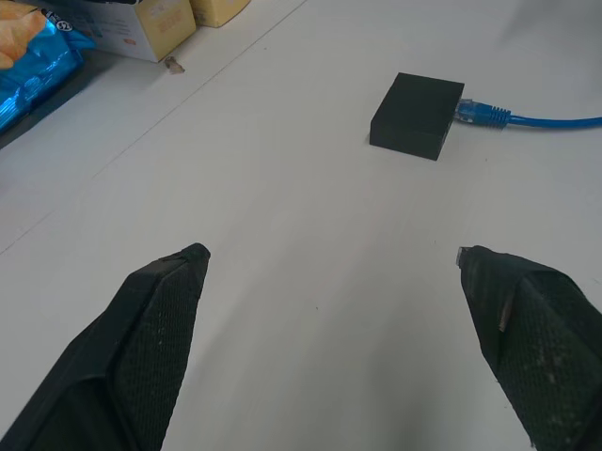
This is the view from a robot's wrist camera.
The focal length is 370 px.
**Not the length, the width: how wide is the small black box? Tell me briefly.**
Width-wise, the small black box comes in at 4.3 centimeters.

